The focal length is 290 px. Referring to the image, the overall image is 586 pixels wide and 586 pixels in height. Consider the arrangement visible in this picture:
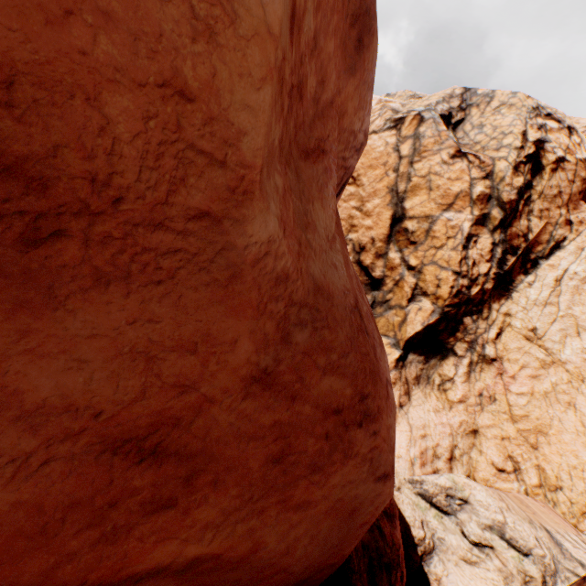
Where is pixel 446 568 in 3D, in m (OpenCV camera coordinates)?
(6.49, 11.64, 12.39)

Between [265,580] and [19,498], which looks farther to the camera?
[265,580]

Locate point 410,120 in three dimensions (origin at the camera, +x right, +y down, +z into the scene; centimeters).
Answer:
(753, -1104, 1875)

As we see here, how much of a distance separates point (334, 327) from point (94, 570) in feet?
6.58

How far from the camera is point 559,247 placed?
60.5 feet

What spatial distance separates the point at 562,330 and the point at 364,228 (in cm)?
1356

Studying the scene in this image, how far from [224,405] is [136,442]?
1.57 ft

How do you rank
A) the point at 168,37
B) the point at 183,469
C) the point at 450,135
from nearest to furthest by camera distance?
the point at 168,37
the point at 183,469
the point at 450,135

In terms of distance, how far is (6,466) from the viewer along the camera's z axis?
3.55ft

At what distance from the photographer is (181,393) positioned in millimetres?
1536

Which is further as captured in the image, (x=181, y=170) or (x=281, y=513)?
(x=281, y=513)

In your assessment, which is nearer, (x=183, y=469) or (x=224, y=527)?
(x=183, y=469)

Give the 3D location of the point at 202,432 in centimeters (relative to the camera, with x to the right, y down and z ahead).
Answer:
(-52, 80, 168)

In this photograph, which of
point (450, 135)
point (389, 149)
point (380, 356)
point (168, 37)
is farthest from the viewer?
point (389, 149)

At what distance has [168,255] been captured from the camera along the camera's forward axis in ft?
4.25

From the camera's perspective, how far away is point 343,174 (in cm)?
375

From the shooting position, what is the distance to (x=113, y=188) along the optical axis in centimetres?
106

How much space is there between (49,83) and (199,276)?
2.66 feet

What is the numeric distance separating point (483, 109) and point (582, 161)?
22.1 ft

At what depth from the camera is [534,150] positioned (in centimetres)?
1730

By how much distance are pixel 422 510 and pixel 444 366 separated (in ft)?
27.8

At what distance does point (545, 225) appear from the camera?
60.0ft

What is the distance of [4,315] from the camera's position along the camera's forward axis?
1.00 meters
